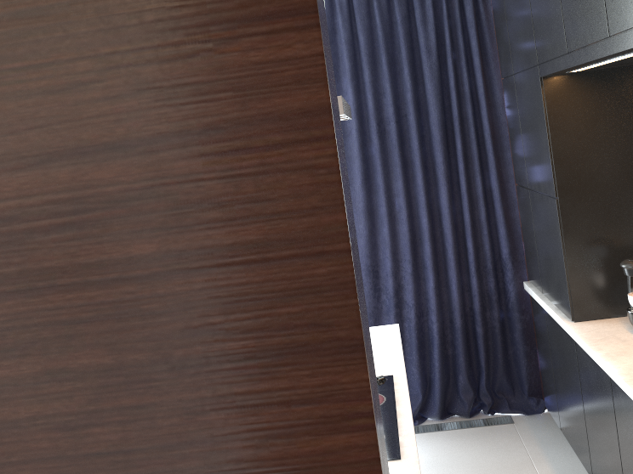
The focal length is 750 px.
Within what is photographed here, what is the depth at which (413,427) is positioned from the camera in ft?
8.28

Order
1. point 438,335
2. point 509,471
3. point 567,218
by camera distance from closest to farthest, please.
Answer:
point 567,218 < point 509,471 < point 438,335

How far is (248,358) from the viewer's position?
46cm

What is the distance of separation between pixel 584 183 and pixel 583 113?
31 cm

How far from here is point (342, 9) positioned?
13.9 feet

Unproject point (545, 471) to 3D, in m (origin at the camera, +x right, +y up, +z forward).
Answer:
(1.10, -1.12, 3.75)

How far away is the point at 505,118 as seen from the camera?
429 centimetres

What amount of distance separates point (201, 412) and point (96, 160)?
16cm

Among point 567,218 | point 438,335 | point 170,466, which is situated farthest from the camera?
point 438,335

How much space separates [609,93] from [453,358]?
1.91 meters

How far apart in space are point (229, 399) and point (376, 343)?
3.11 m

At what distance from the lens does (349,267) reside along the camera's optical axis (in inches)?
17.7

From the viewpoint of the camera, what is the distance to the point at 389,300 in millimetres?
4473

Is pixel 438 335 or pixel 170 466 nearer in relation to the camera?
pixel 170 466

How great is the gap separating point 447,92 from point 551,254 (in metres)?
1.22

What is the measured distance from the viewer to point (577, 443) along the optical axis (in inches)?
147

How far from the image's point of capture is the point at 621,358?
289cm

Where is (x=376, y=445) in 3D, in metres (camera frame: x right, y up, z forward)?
(0.04, -0.12, 0.46)

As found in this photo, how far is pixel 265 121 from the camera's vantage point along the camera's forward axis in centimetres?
44

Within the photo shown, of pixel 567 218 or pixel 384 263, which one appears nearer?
pixel 567 218

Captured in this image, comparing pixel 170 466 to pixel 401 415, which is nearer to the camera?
pixel 170 466

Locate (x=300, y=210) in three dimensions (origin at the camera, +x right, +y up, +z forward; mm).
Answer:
(-9, 16, 447)

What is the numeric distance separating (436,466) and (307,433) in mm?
3699
